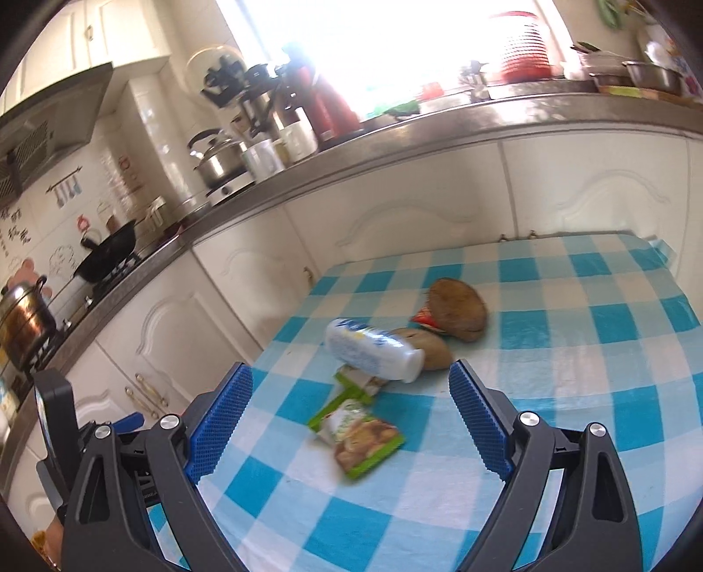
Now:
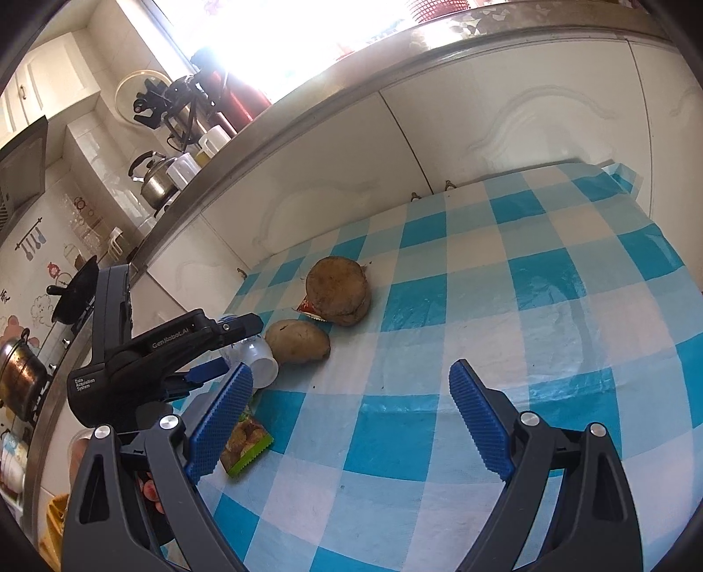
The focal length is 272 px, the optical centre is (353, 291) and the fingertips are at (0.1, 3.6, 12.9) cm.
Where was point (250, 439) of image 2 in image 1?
[379, 439]
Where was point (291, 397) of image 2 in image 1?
[417, 400]
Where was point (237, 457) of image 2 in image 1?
[362, 458]
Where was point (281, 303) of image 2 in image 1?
[379, 311]
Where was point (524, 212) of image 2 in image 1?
[596, 271]
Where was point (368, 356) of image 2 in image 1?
[493, 368]
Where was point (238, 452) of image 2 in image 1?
[364, 452]
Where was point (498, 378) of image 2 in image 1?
[592, 388]
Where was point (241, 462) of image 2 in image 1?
[368, 462]
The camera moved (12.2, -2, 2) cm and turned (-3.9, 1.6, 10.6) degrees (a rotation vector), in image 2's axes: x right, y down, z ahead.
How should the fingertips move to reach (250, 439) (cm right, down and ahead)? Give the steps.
In image 1: (379, 439)
Lens distortion: too large to triangulate
Depth by eye ≈ 18.7 cm
Right of the camera ≈ -8.4 cm
Down from the camera ≈ 12.1 cm
From the fingertips = (right, down, depth) - fingertips = (-8.4, 12.1, 18.7) - (0.1, 3.6, 12.9) = (-8.5, 8.5, 5.8) cm
Is that point where the fingertips would close? no
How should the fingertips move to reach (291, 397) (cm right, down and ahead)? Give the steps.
In image 1: (417, 400)
Lens distortion: too large to triangulate
Depth by eye ≈ 21.8 cm
Right of the camera ≈ -5.4 cm
Down from the camera ≈ 9.2 cm
From the fingertips = (right, down, depth) - fingertips = (-5.4, 9.2, 21.8) - (0.1, 3.6, 12.9) = (-5.5, 5.6, 8.9) cm
Is that point where the fingertips would close? no
